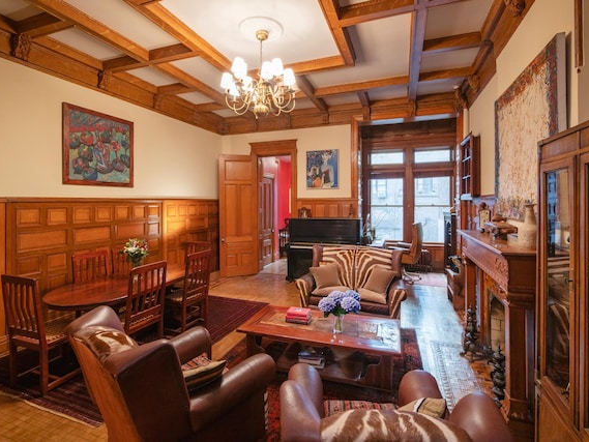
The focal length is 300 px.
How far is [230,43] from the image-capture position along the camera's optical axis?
138 inches

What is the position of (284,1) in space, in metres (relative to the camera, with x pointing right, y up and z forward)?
(-0.09, 2.00, 2.77)

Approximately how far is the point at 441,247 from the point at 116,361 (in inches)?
265

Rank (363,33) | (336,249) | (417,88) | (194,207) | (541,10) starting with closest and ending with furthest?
(541,10) → (363,33) → (336,249) → (417,88) → (194,207)

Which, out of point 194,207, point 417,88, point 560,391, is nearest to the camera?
point 560,391

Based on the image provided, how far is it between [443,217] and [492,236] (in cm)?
423

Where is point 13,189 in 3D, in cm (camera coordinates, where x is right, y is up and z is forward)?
(-295, 33, 320)

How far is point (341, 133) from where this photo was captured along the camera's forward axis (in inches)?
234

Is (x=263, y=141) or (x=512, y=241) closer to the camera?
(x=512, y=241)

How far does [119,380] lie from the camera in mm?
1147

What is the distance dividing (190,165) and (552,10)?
5283mm

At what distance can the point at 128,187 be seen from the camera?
14.9 ft

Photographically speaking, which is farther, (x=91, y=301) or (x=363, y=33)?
(x=363, y=33)

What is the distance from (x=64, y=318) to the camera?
113 inches

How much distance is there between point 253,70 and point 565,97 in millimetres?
3544

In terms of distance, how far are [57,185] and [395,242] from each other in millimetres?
5999

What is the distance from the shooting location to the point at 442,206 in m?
6.75

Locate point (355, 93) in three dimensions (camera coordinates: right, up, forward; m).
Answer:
(1.04, 2.17, 5.18)

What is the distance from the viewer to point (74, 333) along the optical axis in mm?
1432

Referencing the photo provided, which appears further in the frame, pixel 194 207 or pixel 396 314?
pixel 194 207

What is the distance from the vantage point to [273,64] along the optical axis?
292 cm

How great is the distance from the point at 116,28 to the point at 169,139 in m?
2.22

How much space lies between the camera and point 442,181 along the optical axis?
6.74 m
